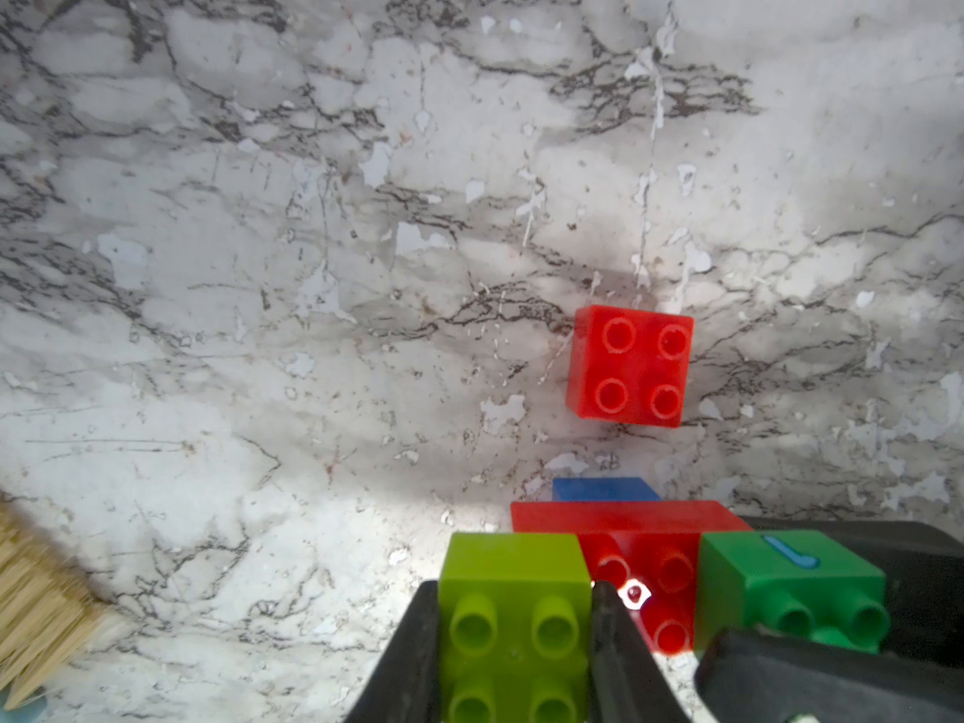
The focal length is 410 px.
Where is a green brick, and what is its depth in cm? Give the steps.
Location: (516, 581)
Endpoints: (442, 627), (589, 627)
Span in the image = 589 − 442 = 147 px
Physical span ≈ 2.7 cm
Depth = focal length × physical span / span in the image = 410 × 2.7 / 147 = 7.5 cm
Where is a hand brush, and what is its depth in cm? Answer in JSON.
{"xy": [29, 613], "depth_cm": 12.3}
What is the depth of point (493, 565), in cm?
8.0
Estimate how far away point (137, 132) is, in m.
0.12
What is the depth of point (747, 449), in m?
0.14
